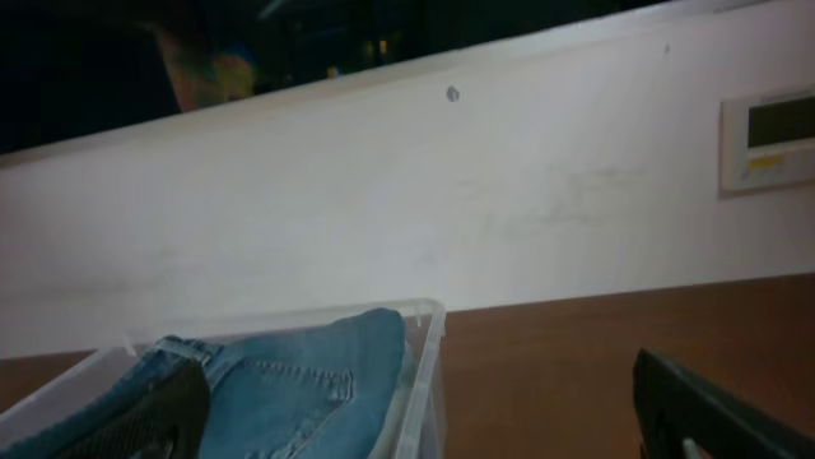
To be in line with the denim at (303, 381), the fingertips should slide 3.5 in left.
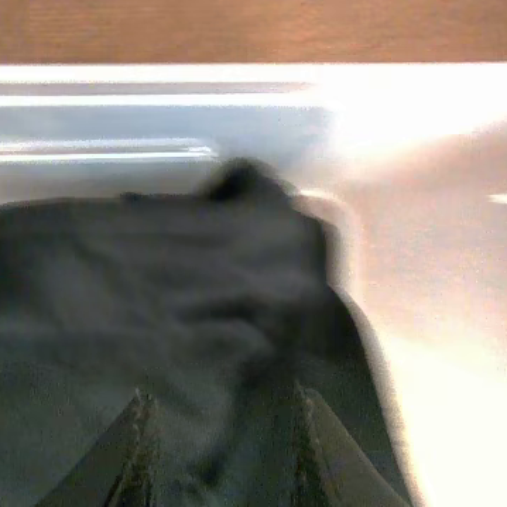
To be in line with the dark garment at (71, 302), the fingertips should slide 2.0 in left.
